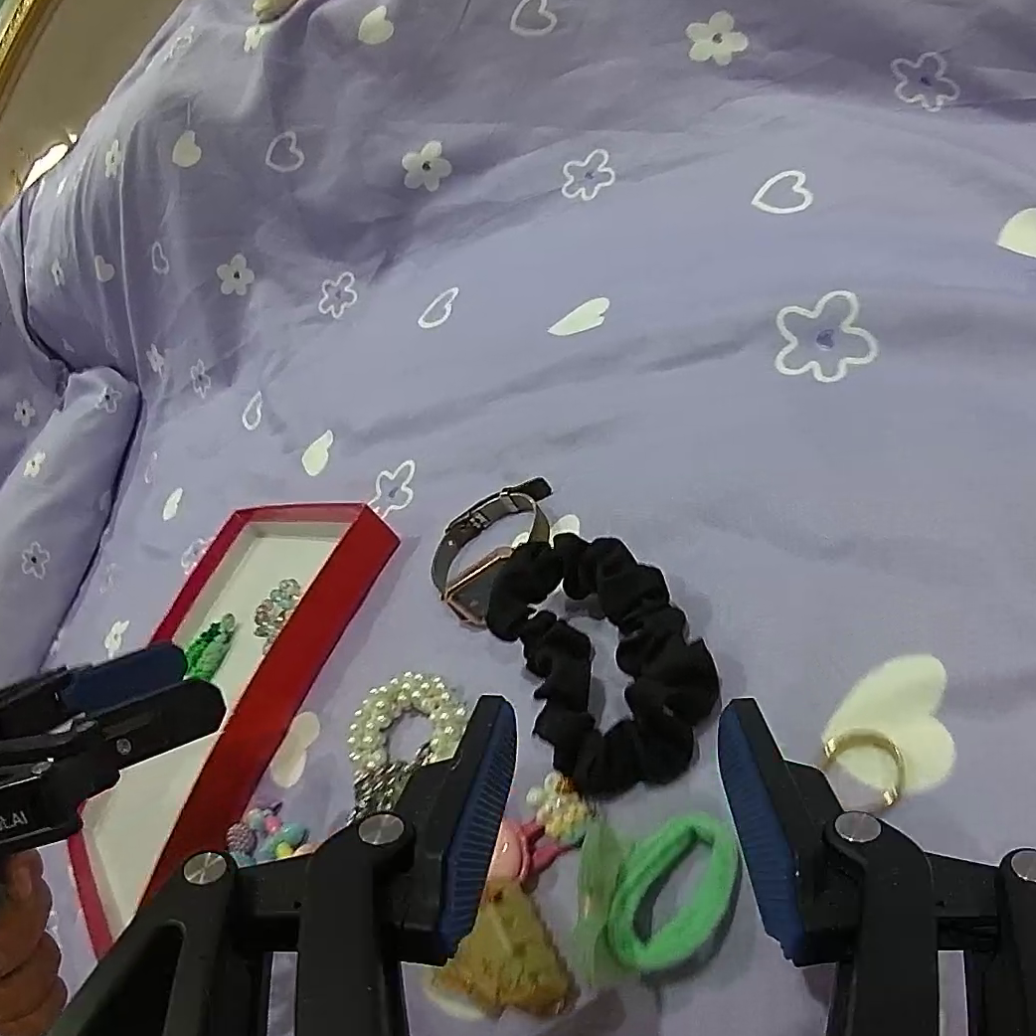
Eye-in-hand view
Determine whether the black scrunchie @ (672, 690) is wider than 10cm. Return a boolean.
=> False
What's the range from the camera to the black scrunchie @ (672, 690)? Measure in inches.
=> Approximately 6.3in.
